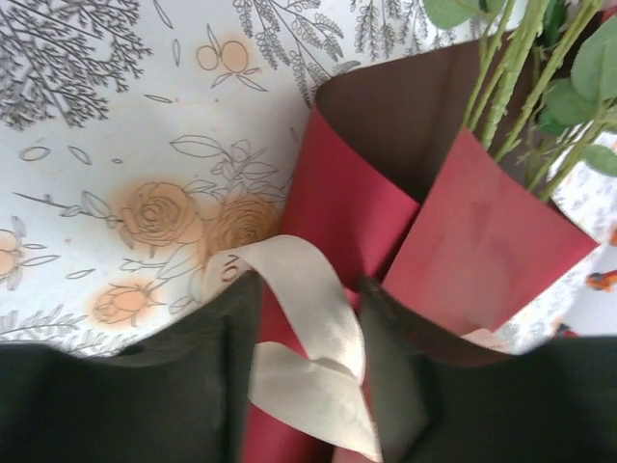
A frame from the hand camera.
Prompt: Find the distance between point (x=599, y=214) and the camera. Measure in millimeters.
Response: 574 mm

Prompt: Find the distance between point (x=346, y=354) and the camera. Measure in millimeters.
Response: 148 mm

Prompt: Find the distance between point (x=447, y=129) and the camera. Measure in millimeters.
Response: 234 mm

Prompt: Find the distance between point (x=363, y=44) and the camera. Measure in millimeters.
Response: 177 mm

